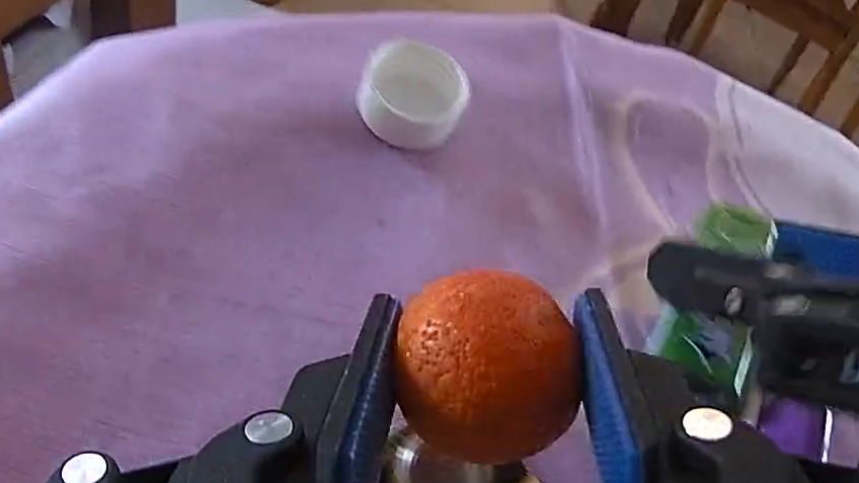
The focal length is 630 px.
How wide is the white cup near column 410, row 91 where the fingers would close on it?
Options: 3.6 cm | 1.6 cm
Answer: 3.6 cm
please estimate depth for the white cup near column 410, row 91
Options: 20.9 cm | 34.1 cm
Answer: 20.9 cm
